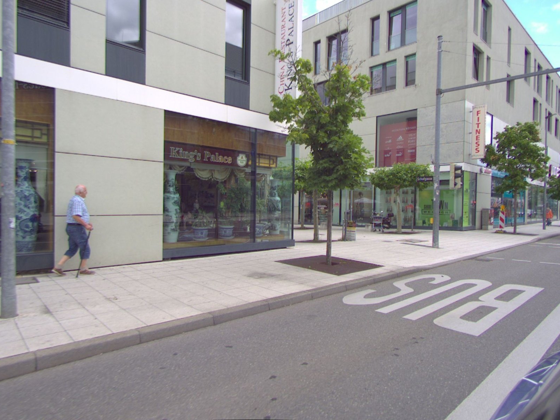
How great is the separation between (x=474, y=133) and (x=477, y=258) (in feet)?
46.4

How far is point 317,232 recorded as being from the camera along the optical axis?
2097cm

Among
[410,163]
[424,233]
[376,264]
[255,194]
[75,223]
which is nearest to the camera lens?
[75,223]

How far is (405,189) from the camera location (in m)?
22.0

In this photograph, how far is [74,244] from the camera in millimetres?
6446

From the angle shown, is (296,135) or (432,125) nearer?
(296,135)

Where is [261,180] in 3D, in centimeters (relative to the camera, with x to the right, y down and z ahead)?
(-60, -93, 1131)

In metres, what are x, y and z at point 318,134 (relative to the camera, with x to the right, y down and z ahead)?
(0.89, -1.71, 8.25)

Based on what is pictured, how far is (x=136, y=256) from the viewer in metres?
7.78

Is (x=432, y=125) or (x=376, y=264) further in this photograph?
(x=432, y=125)

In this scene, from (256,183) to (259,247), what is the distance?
8.33 ft

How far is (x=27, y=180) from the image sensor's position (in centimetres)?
633

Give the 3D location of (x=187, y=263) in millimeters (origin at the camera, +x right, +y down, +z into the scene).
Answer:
(-2196, 1215, 8127)

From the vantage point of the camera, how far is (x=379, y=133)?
2653 centimetres

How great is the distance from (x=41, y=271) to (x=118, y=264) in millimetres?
1466

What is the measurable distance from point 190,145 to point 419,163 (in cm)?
1524

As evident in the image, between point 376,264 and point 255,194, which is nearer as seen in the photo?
point 376,264

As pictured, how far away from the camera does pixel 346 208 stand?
95.3 ft

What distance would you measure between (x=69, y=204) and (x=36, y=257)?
3.96ft

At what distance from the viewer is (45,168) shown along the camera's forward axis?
6.83 meters

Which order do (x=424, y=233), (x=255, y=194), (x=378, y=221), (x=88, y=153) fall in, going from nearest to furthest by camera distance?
(x=88, y=153), (x=255, y=194), (x=424, y=233), (x=378, y=221)

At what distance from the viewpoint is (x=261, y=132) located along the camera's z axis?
10.7 meters

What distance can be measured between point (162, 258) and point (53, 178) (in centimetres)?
289
